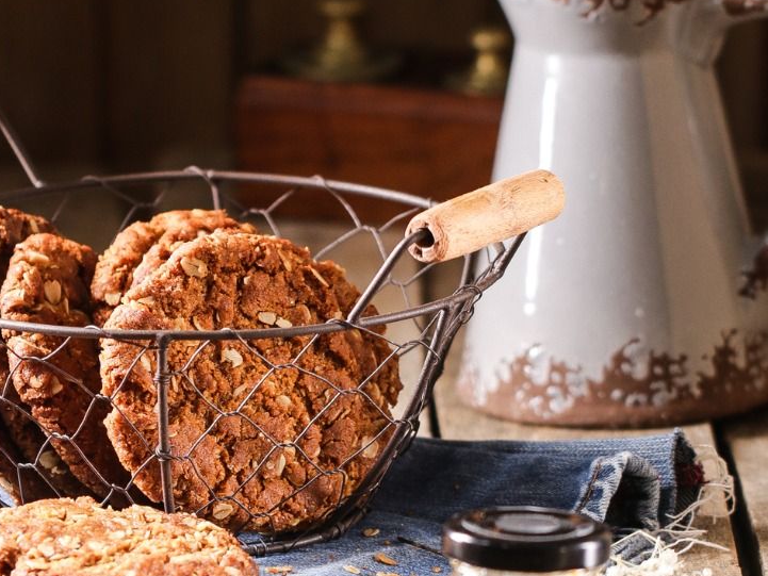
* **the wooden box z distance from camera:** 54.9 inches
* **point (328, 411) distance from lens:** 36.5 inches
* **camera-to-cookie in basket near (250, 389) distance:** 36.1 inches
